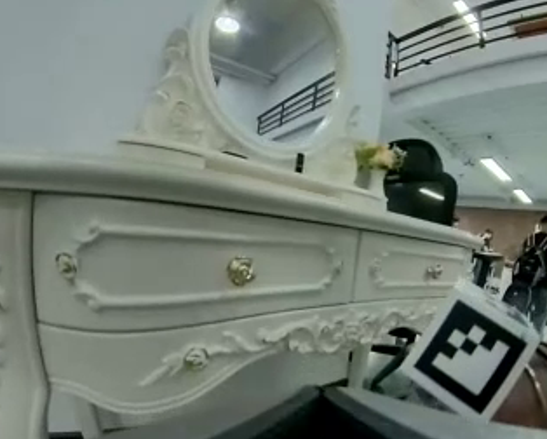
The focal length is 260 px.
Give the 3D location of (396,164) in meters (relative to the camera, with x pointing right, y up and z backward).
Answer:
(0.438, 0.211, -0.886)

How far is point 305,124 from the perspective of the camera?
84.8 centimetres

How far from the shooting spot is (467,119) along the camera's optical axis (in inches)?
117.54

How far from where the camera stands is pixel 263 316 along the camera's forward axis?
31.1cm

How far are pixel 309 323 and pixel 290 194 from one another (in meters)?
0.18

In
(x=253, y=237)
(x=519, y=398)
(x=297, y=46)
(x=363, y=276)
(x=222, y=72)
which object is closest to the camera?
(x=519, y=398)

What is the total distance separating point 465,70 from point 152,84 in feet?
10.36

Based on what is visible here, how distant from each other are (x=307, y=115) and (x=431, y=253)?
1.975 ft

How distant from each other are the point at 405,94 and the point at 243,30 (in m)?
3.12

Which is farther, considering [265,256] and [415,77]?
[415,77]

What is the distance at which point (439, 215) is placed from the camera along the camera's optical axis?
2.777 ft

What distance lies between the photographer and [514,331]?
10.3cm

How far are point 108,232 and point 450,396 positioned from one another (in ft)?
0.93

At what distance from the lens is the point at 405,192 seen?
0.98 m

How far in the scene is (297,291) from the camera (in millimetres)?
336

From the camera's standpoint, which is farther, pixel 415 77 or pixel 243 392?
pixel 415 77

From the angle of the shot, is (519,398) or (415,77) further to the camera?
(415,77)

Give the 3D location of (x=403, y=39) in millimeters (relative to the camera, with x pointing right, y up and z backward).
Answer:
(1793, 2771, -3280)

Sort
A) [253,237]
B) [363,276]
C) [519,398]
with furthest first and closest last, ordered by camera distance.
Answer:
[363,276], [253,237], [519,398]

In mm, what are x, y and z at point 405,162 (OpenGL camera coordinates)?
(536, 249, -1000)

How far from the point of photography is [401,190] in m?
0.99

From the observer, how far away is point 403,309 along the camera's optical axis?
1.450 ft

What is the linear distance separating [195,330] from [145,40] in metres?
0.69
